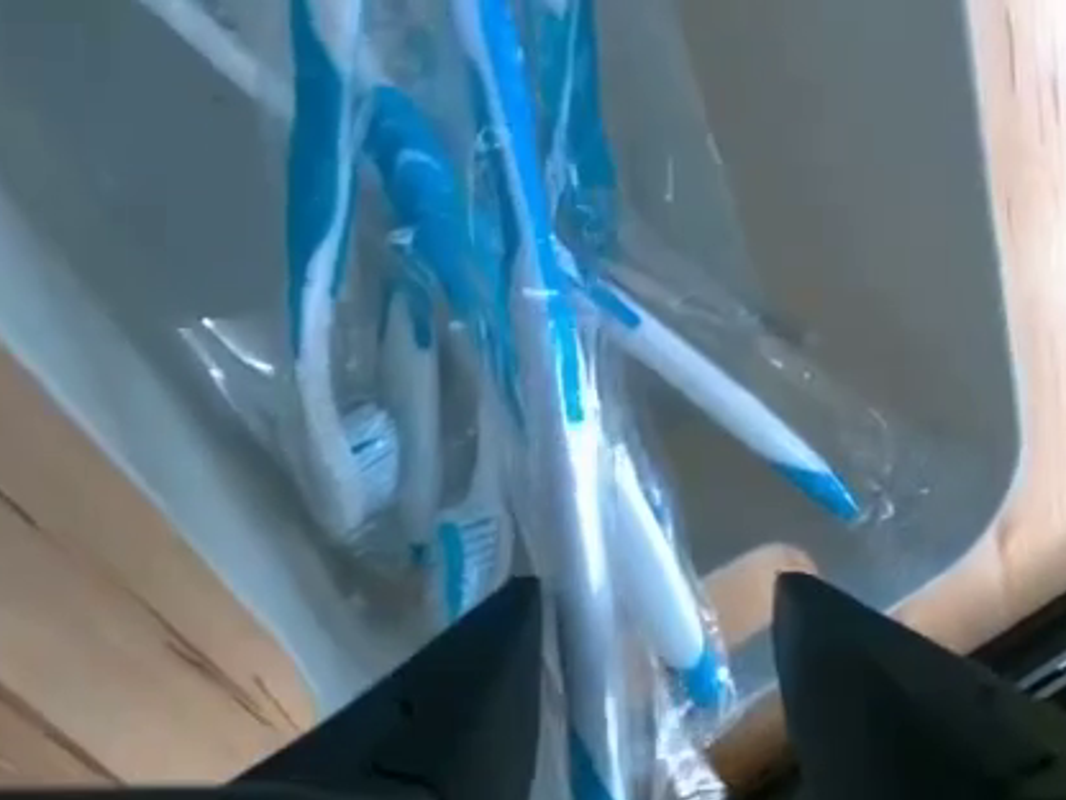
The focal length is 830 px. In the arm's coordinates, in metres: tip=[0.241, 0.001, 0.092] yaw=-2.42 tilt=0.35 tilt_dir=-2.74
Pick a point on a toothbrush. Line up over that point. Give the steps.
Toothbrush: pixel (544, 334)
Spot straight below the gripper: (604, 503)
Error right in the picture ≈ -0.009 m
Error up in the picture ≈ 0.028 m
Picture right, in the arm's axes = (cos(yaw), sin(yaw)) = (cos(-2.42), sin(-2.42)) = (-0.751, -0.661)
Picture up, in the arm's axes = (-sin(yaw), cos(yaw)) = (0.661, -0.751)
Move = error right × picture right + error up × picture up = -0.009 × (-0.751, -0.661) + 0.028 × (0.661, -0.751) = (0.025, -0.015) m
New position = tip + move = (0.241, 0.001) + (0.025, -0.015) = (0.266, -0.014) m
Distance to move = √(0.025² + (-0.015)²) = 0.029 m
Lined up before the move (within 0.02 m)? 0.029 ≥ 0.02, so no
